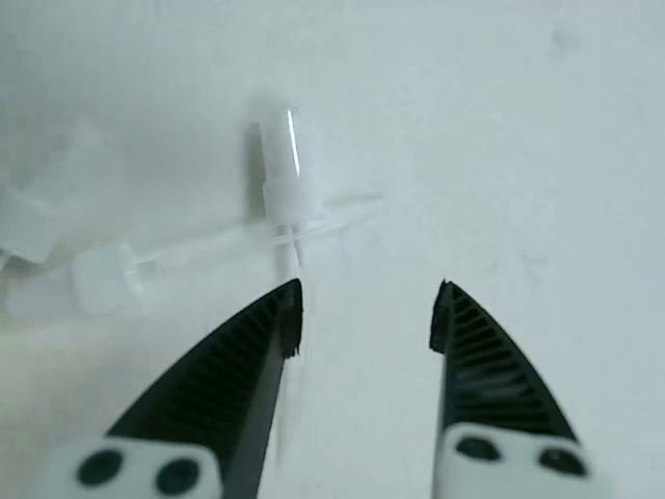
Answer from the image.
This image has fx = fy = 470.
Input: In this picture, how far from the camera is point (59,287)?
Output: ~7.1 inches.
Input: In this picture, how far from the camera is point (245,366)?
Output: ~4.1 inches.
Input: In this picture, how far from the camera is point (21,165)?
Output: ~6.8 inches.
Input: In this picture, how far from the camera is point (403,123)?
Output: ~8.4 inches.
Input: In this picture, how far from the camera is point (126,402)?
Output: ~7.4 inches.
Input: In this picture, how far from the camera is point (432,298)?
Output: ~8.7 inches.
